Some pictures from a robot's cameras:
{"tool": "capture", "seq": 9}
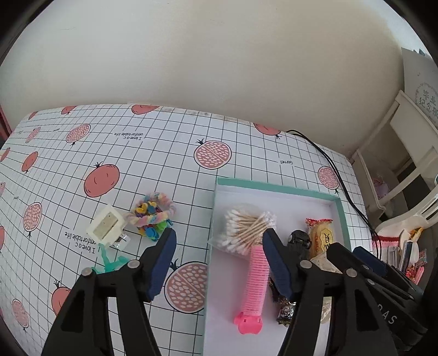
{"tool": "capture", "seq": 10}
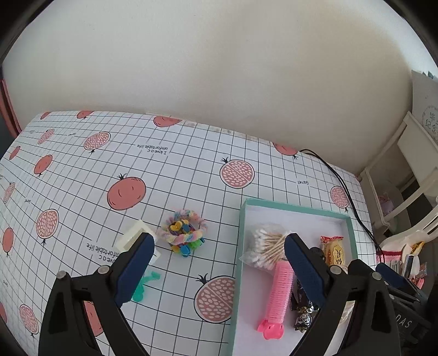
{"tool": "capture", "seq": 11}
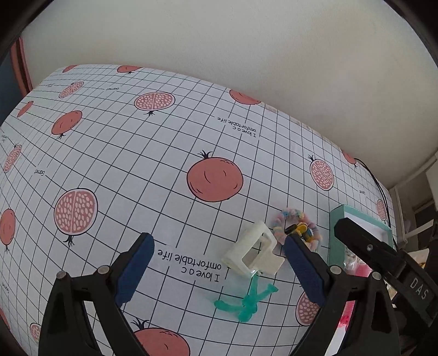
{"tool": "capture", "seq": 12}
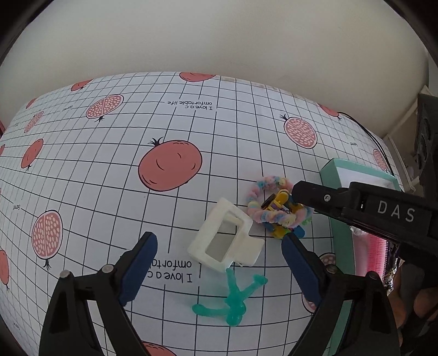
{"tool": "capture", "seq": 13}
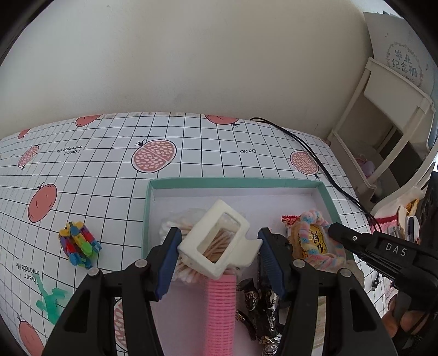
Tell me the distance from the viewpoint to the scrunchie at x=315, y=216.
approximately 16.0 centimetres

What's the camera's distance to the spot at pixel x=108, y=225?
approximately 15.6 centimetres

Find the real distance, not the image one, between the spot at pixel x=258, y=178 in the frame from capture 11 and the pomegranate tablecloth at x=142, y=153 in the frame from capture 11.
approximately 15.8 centimetres

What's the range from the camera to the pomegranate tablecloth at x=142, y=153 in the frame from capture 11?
approximately 20.0 centimetres

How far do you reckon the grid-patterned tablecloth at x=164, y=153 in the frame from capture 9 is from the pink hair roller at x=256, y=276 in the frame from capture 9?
approximately 23.6 centimetres

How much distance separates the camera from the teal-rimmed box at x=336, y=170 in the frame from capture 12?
approximately 16.3 centimetres

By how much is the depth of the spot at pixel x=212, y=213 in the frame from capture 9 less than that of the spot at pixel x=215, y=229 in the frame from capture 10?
4.1 centimetres

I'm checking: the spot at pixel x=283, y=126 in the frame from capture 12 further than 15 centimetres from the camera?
yes

